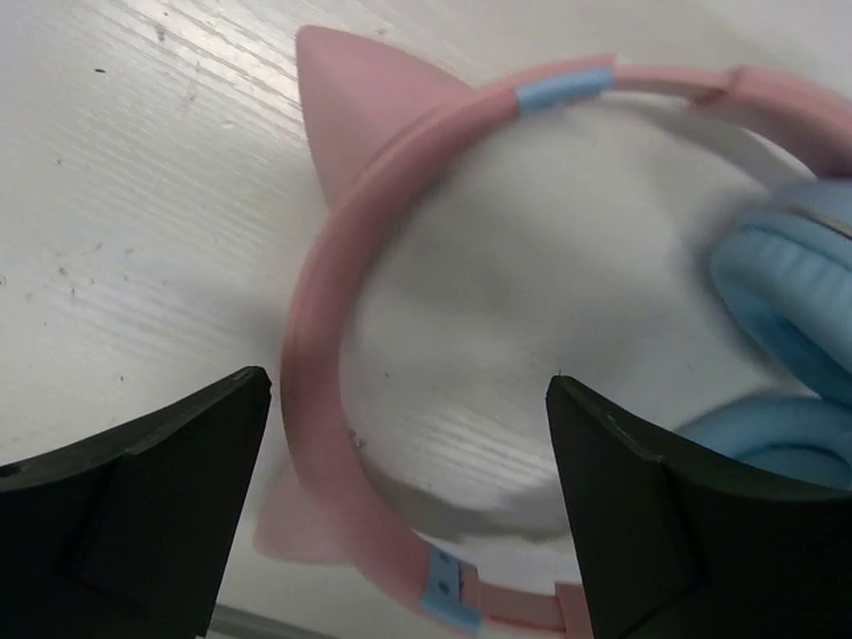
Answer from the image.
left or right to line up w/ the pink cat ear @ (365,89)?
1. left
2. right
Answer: 1
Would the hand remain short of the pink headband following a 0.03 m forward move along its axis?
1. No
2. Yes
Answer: 2
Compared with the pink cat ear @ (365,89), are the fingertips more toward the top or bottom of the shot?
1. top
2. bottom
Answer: 2
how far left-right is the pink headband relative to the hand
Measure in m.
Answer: 0.005 m to the left
